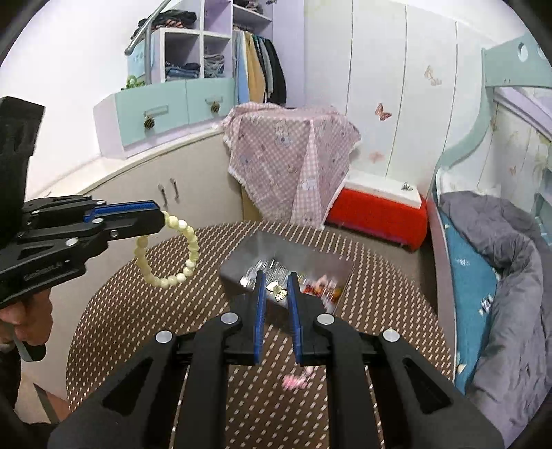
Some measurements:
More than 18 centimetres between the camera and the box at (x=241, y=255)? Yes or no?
yes

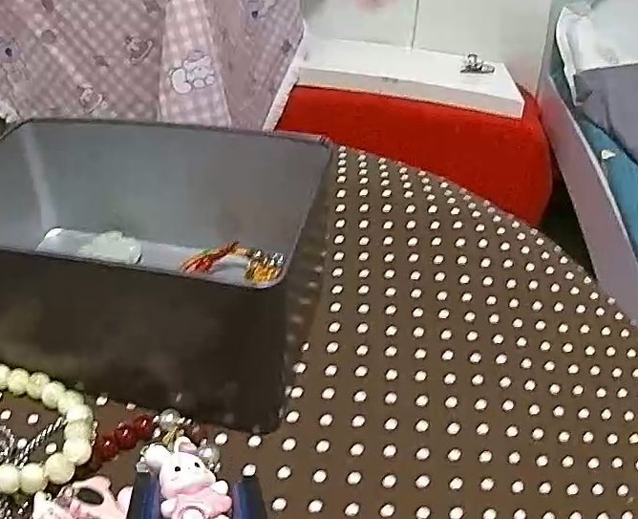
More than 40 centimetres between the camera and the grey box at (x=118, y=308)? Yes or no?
no

